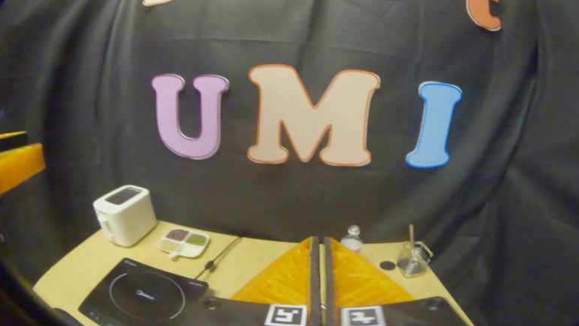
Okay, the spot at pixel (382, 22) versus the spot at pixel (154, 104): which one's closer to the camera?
spot at pixel (382, 22)
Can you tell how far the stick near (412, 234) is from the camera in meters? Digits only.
0.66
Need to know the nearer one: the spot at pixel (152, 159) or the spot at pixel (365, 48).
spot at pixel (365, 48)
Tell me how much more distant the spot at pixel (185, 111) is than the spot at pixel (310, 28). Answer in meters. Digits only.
0.11
